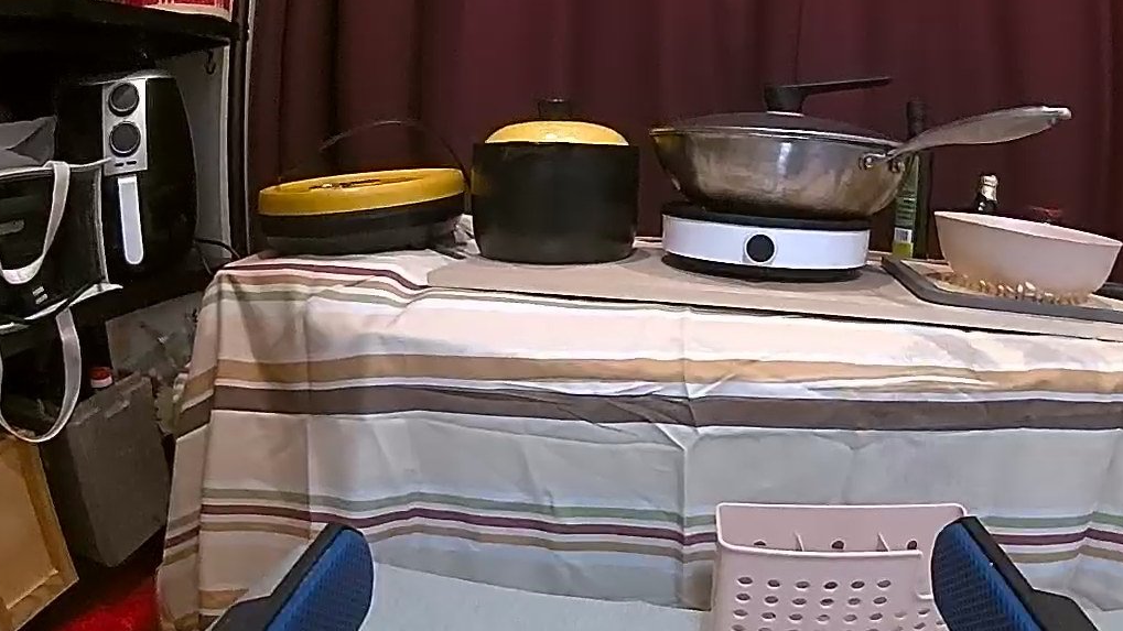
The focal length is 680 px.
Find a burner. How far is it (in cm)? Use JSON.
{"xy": [735, 245], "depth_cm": 70.8}
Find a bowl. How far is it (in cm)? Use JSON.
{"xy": [992, 250], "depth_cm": 65.4}
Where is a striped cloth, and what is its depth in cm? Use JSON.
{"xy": [539, 444], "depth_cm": 65.7}
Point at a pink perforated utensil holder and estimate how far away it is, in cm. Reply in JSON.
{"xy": [827, 613], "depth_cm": 42.1}
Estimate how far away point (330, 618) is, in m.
0.095
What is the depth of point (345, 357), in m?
0.678
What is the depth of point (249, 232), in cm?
99.3
